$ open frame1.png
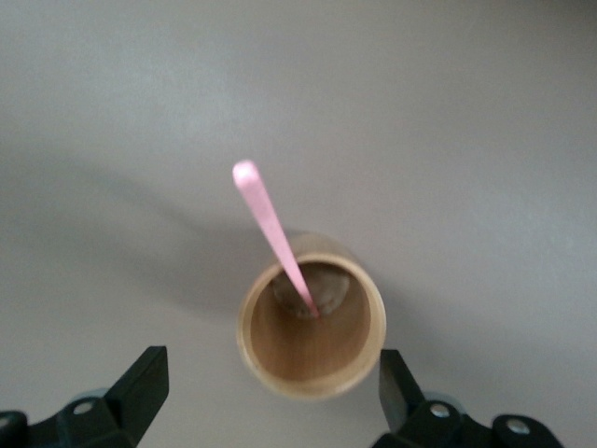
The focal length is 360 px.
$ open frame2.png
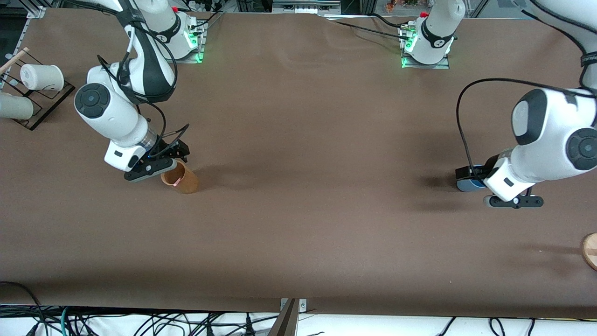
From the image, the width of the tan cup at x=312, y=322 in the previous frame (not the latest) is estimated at 80 millimetres.
